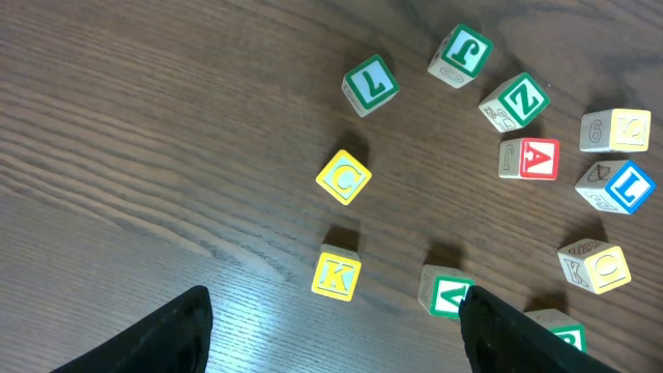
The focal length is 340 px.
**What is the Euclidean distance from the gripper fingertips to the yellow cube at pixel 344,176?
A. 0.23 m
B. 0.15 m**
B

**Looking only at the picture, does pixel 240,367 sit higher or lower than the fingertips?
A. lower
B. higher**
A

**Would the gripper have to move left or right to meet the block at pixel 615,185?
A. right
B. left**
A

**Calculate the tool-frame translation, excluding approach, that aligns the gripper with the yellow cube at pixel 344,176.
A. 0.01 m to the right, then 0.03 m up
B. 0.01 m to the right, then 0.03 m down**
B

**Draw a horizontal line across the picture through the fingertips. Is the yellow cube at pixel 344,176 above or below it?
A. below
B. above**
B

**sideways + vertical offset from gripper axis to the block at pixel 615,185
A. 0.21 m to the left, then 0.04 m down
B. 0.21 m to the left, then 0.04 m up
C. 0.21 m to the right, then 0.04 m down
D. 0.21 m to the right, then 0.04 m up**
C

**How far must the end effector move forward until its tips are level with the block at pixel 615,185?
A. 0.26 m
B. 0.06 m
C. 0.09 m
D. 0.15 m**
D

